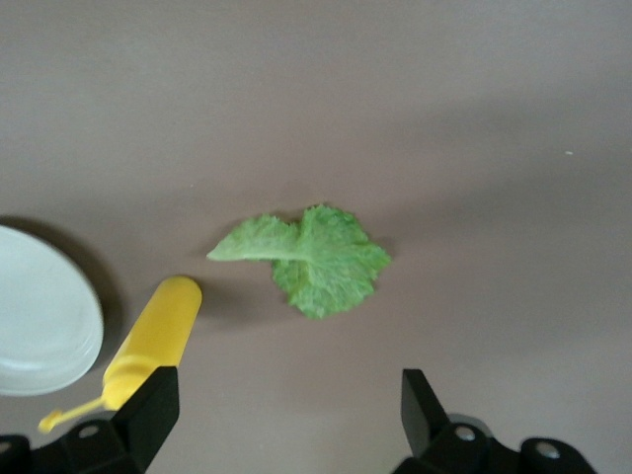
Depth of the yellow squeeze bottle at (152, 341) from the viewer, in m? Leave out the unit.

0.295

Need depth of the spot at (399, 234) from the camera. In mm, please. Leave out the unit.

392

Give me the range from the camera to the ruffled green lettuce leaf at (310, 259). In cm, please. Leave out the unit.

37.2

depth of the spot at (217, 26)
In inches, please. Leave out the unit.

12.4

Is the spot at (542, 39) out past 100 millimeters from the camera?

yes

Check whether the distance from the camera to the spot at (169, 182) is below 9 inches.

no

